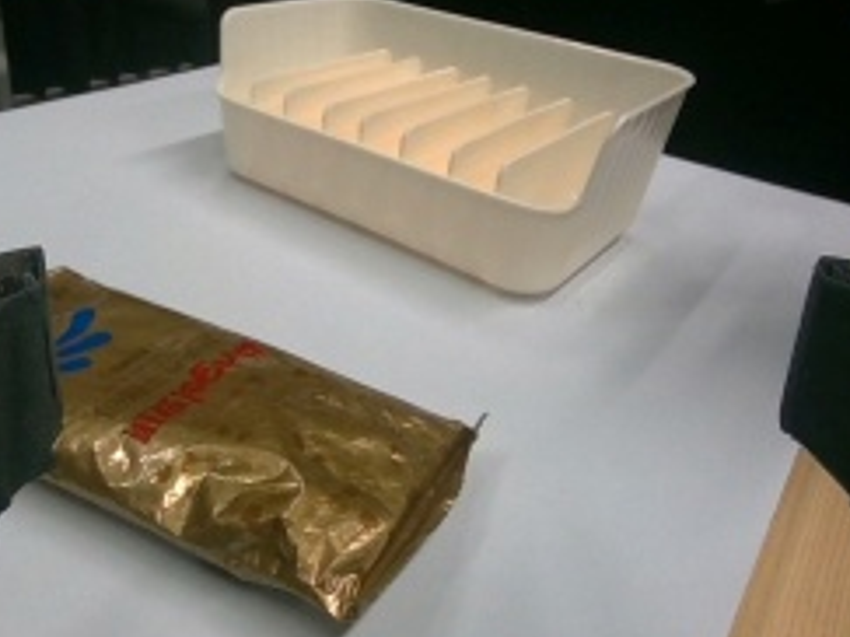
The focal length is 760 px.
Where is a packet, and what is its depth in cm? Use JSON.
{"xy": [285, 470], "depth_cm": 21.5}
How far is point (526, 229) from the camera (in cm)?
33.2
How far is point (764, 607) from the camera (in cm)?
23.9
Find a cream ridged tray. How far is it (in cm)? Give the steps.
Location: (383, 127)
Opposite edges: (217, 90), (646, 191)
Span in the image = sqrt((646 - 217)^2 + (191 - 90)^2) = 441 px
Real span: about 24.1 cm
Distance = focal length * real span / span in the image = 760 * 24.1 / 441 = 41.5 cm
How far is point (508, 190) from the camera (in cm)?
34.4
